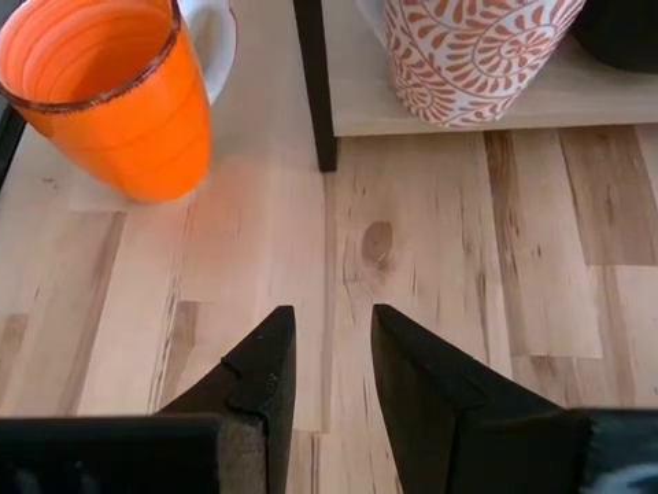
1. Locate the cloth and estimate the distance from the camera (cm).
This photo doesn't show any cloth.
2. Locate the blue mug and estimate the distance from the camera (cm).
I can't find the blue mug in this picture.
3. Checking: how far is pixel <129, 153> from pixel <333, 442>?
It comes to 16.8 centimeters.
